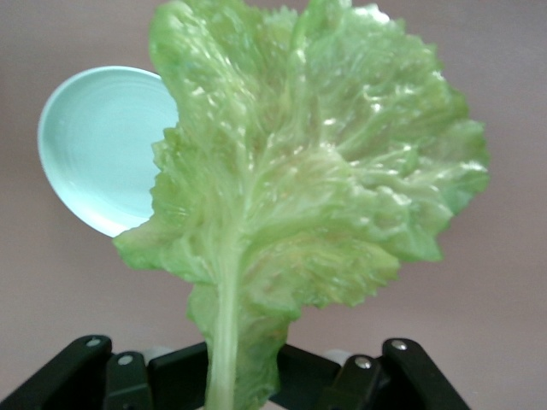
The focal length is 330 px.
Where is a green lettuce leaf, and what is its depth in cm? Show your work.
Position in the image: (320, 157)
Opposite edges: (136, 268), (416, 36)
Apparent size = √((416 − 136)² + (268 − 36)²) = 364 px
True size ≈ 10.6 cm
Depth = focal length × true size / apparent size = 330 × 10.6 / 364 = 9.6 cm
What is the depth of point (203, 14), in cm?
8.4
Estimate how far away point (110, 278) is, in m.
0.46
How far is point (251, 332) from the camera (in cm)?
10.5
